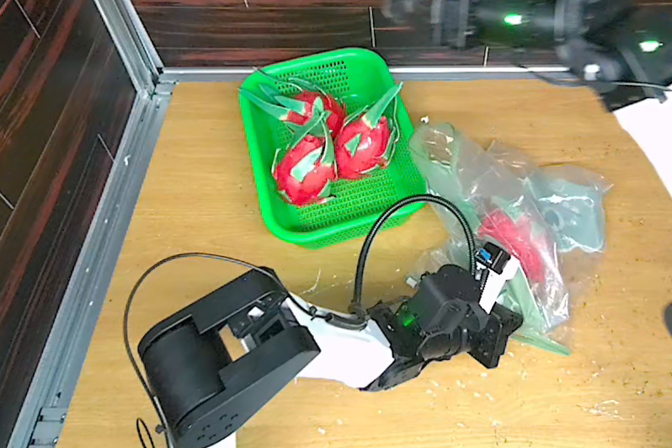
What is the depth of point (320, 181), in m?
0.965
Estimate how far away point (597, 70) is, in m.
0.479
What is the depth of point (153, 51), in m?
1.240
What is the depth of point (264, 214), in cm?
92.8
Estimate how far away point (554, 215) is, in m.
1.020
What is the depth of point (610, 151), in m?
1.118
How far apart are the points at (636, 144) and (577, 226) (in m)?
0.485
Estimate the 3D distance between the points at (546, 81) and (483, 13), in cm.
8.6
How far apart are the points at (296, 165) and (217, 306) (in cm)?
45.8
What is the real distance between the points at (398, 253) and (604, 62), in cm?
58.5
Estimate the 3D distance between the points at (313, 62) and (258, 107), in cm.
13.7
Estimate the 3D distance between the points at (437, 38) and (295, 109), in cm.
52.3
